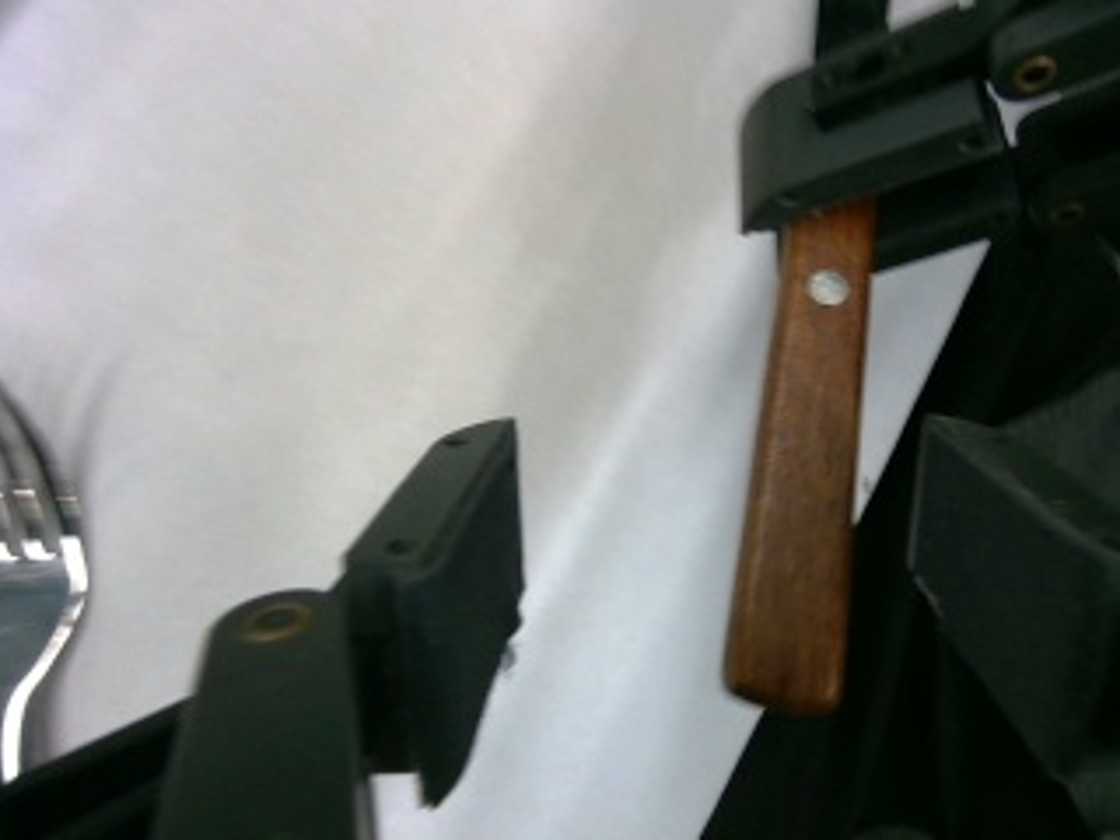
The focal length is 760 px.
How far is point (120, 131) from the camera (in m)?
0.17
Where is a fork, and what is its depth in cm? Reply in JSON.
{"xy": [8, 509], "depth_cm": 15.5}
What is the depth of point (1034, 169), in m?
0.12
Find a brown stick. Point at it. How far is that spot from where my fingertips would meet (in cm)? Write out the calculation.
Where the fingertips would meet: at (730, 464), depth ≈ 11.2 cm
Brown stick: at (792, 586), depth ≈ 10.3 cm
Ahead = object depth - fingertip depth = 10.3 - 11.2 = -0.9 cm
Right of the fingertips ≈ 0.8 cm
Down from the fingertips ≈ 1.6 cm
Straight-line distance = sqrt(ahead^2 + right^2 + down^2) = sqrt((-0.9)^2 + 0.8^2 + 1.6^2) = 2.0 cm
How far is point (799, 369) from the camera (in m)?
0.11
